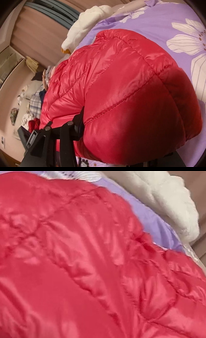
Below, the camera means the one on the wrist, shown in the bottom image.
Is the surface at x=195, y=175 nearer to the camera than the white plush toy at x=146, y=172, or the other way round? Answer: white plush toy at x=146, y=172
The surface at x=67, y=176 nearer to the lens than the surface at x=187, y=196? Answer yes or no. Answer: Yes.
distance from camera to the surface at x=157, y=208 in centimeters? Answer: 64
What's the camera depth reading for the surface at x=138, y=196 in centimeters? Answer: 63
